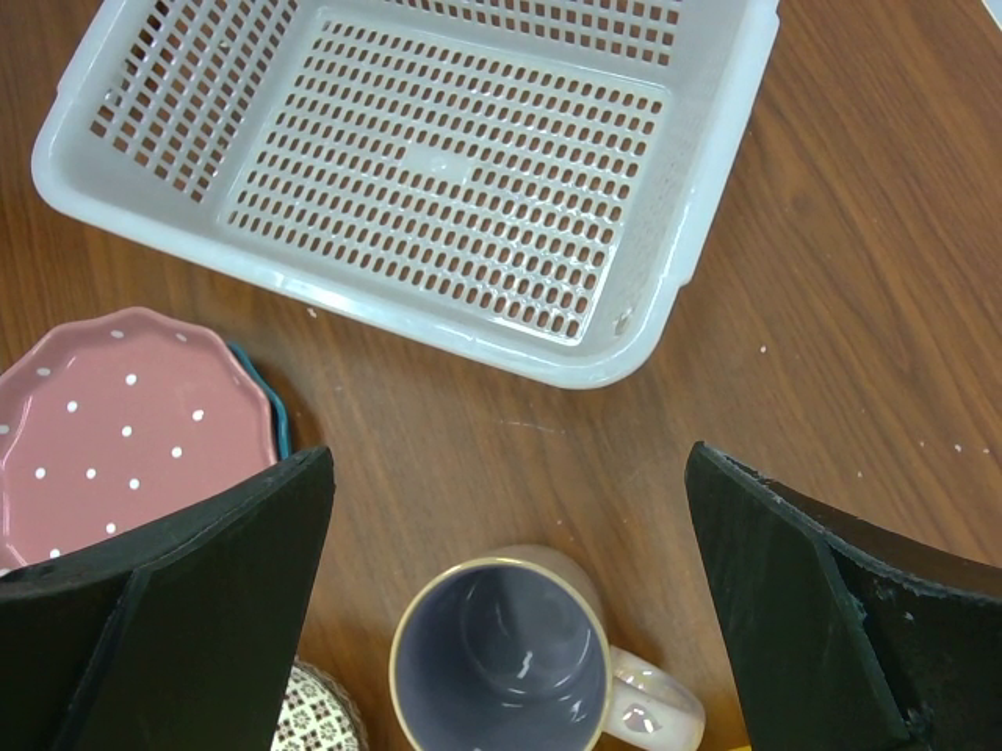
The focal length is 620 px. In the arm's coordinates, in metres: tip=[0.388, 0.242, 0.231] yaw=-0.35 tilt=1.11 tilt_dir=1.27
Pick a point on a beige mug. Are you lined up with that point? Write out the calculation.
Beige mug: at (506, 664)
Spot straight below the gripper: (552, 502)
Offset right in the picture ≈ -0.026 m
Offset up in the picture ≈ -0.087 m
Picture right, in the arm's axes = (cos(yaw), sin(yaw)) = (cos(-0.35), sin(-0.35)) = (0.939, -0.343)
Picture up, in the arm's axes = (-sin(yaw), cos(yaw)) = (0.343, 0.939)
Move = offset right × picture right + offset up × picture up = -0.026 × (0.939, -0.343) + (-0.087) × (0.343, 0.939) = (-0.054, -0.073) m
Goal = tip + move = (0.388, 0.242) + (-0.054, -0.073) = (0.334, 0.169) m
Length of the move = √((-0.054)² + (-0.073)²) = 0.091 m
Lined up (within 0.02 m)? 0.091 ≥ 0.02, so no
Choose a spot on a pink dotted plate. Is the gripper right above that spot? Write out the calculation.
Pink dotted plate: at (133, 418)
Spot straight below the gripper: (552, 502)
Offset right in the picture ≈ -0.252 m
Offset up in the picture ≈ 0.049 m
Picture right, in the arm's axes = (cos(yaw), sin(yaw)) = (cos(-0.35), sin(-0.35)) = (0.939, -0.343)
Picture up, in the arm's axes = (-sin(yaw), cos(yaw)) = (0.343, 0.939)
Move = offset right × picture right + offset up × picture up = -0.252 × (0.939, -0.343) + 0.049 × (0.343, 0.939) = (-0.220, 0.132) m
Goal = tip + move = (0.388, 0.242) + (-0.220, 0.132) = (0.168, 0.374) m
Length of the move = √((-0.220)² + 0.132²) = 0.257 m
Lined up (within 0.02 m)? 0.257 ≥ 0.02, so no
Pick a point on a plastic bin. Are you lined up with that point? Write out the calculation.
Plastic bin: at (481, 179)
Spot straight below the gripper: (552, 502)
Offset right in the picture ≈ -0.042 m
Offset up in the picture ≈ 0.206 m
Picture right, in the arm's axes = (cos(yaw), sin(yaw)) = (cos(-0.35), sin(-0.35)) = (0.939, -0.343)
Picture up, in the arm's axes = (-sin(yaw), cos(yaw)) = (0.343, 0.939)
Move = offset right × picture right + offset up × picture up = -0.042 × (0.939, -0.343) + 0.206 × (0.343, 0.939) = (0.031, 0.208) m
Goal = tip + move = (0.388, 0.242) + (0.031, 0.208) = (0.419, 0.450) m
Length of the move = √(0.031² + 0.208²) = 0.210 m
Lined up (within 0.02 m)? 0.210 ≥ 0.02, so no
